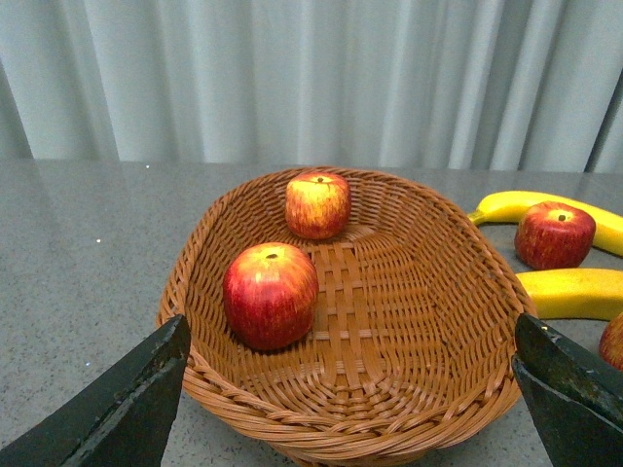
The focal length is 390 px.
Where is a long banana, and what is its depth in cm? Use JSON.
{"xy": [502, 206], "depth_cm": 47.7}
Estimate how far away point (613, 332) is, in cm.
28.1
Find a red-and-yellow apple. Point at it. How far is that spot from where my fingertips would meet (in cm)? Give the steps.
Where the fingertips would meet: pixel (345, 321), depth ≈ 10.2 cm
Red-and-yellow apple: pixel (271, 279), depth ≈ 25.6 cm
Ahead = object depth − fingertip depth = 25.6 − 10.2 = 15.4 cm
Right of the fingertips ≈ -3.5 cm
Down from the fingertips ≈ 0.5 cm
Distance = √(ahead² + right² + down²) = √(15.4² + (-3.5)² + 0.5²) = 15.8 cm
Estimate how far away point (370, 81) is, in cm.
63.8
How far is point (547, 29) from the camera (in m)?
0.573
